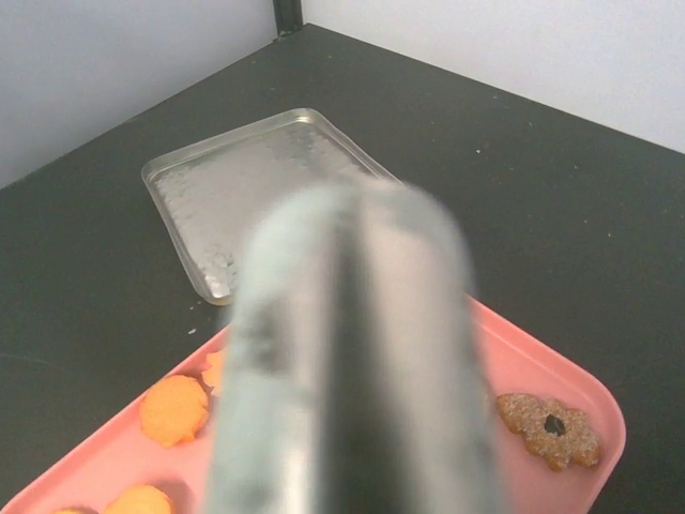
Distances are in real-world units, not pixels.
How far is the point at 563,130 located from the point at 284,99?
28.9cm

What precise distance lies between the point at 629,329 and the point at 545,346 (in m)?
0.067

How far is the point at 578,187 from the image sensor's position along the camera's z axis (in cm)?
39.6

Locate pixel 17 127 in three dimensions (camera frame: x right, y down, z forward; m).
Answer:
(-0.351, -0.139, 0.483)

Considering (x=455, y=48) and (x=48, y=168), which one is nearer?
(x=48, y=168)

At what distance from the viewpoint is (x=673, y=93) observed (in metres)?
0.420

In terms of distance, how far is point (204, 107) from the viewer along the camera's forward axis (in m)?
0.511

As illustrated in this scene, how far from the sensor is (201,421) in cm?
26.4

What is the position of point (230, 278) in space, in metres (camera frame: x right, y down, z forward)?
(-0.084, 0.016, 0.344)

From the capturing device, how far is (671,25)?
1.285ft

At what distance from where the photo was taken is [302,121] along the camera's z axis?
1.550 ft

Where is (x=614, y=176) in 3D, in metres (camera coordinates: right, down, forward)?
(0.234, -0.070, 0.405)

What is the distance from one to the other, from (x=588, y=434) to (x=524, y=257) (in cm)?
13.6

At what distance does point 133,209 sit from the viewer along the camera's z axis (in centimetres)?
40.7

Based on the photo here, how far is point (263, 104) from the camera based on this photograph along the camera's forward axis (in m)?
0.509

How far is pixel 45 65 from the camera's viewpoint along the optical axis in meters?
0.474

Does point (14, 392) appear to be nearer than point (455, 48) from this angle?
Yes

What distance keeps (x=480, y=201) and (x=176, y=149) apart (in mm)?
299

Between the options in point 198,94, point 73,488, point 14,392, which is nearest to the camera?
point 73,488

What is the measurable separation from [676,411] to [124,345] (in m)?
0.348

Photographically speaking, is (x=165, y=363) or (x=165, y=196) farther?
(x=165, y=196)

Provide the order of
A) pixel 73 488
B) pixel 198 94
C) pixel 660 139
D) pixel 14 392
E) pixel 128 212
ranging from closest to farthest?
pixel 73 488
pixel 14 392
pixel 128 212
pixel 660 139
pixel 198 94

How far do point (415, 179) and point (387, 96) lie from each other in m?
0.140
